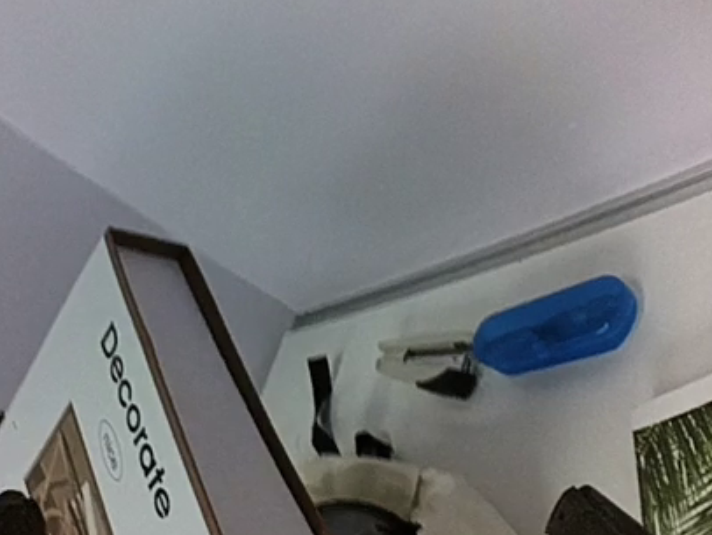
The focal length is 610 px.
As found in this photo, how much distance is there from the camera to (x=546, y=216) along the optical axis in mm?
634

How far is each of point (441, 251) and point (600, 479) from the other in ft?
1.288

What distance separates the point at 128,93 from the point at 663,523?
26.57 inches

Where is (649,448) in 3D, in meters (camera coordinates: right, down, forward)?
(0.192, 0.118, 0.352)

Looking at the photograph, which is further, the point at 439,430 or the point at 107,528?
the point at 439,430

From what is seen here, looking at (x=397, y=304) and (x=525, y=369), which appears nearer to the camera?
(x=525, y=369)

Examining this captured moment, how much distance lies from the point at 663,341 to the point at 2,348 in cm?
77.8

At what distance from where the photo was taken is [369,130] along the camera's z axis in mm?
603

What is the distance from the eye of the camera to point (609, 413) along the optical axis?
43.6cm

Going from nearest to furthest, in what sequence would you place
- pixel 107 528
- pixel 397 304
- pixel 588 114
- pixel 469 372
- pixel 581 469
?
1. pixel 107 528
2. pixel 581 469
3. pixel 588 114
4. pixel 469 372
5. pixel 397 304

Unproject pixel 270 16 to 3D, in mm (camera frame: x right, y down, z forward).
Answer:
(-75, -226, 509)

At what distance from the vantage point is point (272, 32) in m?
0.526

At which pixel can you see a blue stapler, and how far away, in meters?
[553,323], 0.487 meters

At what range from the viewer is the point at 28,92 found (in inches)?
27.96

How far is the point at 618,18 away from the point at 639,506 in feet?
1.171

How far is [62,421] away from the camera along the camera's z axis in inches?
9.46

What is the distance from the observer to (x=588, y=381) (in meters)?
0.470

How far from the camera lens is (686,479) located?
1.043 feet
